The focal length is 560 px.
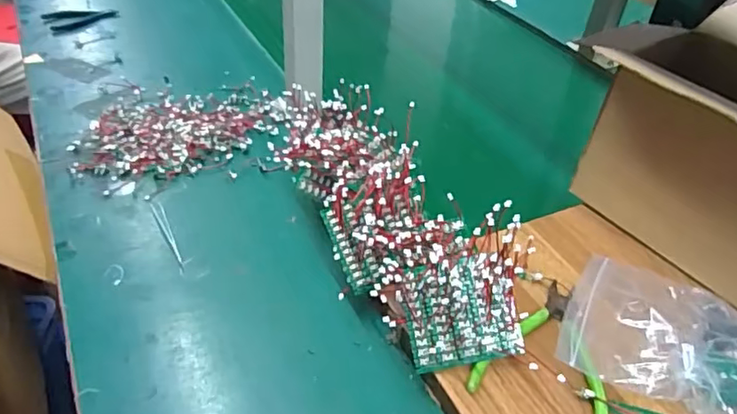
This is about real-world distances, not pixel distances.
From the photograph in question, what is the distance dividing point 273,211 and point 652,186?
1.293ft

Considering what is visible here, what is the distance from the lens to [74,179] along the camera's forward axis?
64.8cm

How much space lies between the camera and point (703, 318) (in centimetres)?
47.5

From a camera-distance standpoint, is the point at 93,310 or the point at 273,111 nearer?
the point at 93,310

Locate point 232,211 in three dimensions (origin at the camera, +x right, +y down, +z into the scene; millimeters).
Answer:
(-154, 6, 635)

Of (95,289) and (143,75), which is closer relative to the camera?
(95,289)

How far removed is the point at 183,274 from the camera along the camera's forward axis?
0.552 meters

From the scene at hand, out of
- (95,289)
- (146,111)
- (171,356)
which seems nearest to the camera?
(171,356)

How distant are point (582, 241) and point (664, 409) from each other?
0.628 ft

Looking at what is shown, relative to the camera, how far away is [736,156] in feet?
1.569

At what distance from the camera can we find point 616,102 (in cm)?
55.0

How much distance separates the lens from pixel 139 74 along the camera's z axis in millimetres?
843

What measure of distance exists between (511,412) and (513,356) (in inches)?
1.91

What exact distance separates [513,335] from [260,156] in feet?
1.265

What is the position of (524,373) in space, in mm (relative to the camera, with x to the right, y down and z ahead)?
(126, 134, 454)

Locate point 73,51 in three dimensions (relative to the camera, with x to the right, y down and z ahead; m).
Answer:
(-0.468, -0.247, 0.892)

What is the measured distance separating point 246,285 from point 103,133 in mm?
314

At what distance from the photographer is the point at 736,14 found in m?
0.576

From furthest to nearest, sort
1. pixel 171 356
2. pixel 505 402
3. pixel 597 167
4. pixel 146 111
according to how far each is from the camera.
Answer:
pixel 146 111 → pixel 597 167 → pixel 171 356 → pixel 505 402

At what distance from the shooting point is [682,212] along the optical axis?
1.747ft

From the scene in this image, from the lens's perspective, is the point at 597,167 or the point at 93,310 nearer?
the point at 93,310

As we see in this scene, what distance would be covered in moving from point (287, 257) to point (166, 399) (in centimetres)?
18.5

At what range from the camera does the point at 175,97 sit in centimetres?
80.3
